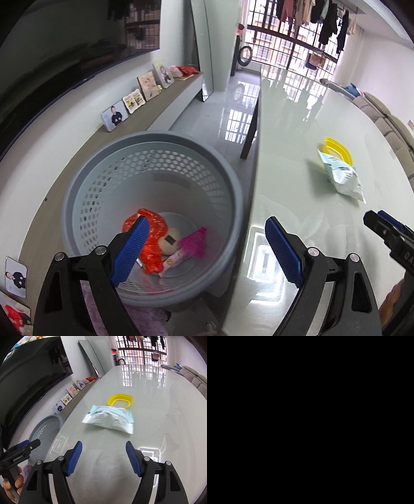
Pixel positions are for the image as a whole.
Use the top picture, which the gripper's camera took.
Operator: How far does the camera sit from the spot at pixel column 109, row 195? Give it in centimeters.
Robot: 27.2 cm
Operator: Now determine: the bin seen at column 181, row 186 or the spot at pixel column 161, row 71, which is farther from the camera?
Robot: The spot at pixel column 161, row 71
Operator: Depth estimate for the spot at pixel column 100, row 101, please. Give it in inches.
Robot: 28.0 in
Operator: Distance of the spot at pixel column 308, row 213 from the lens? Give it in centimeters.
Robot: 16.5 cm
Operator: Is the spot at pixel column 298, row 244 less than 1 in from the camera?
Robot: No
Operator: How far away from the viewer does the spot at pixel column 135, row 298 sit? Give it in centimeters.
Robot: 10.9 cm
